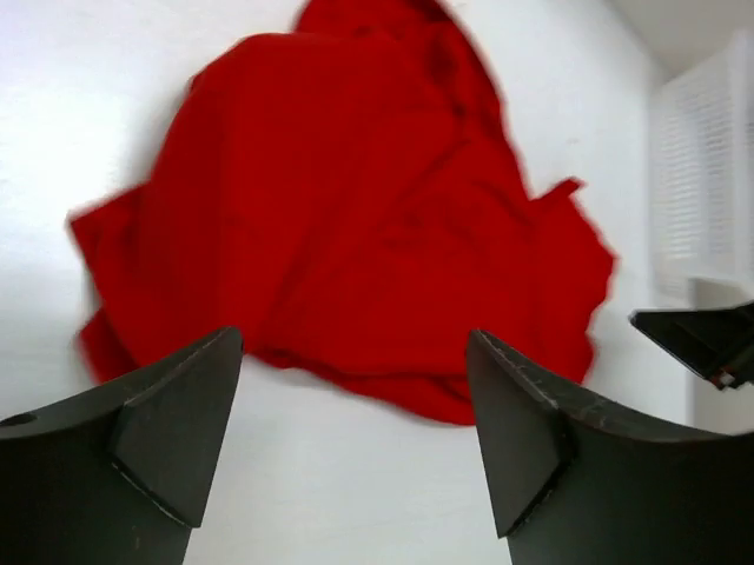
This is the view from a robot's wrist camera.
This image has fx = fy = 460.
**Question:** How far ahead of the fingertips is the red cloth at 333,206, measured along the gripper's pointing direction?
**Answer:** 13.3 cm along the approach axis.

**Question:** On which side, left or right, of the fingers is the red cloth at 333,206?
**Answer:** Should be left.

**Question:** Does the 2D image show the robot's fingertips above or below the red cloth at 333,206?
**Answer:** In the 2D image, the robot's fingertips are below the red cloth at 333,206.

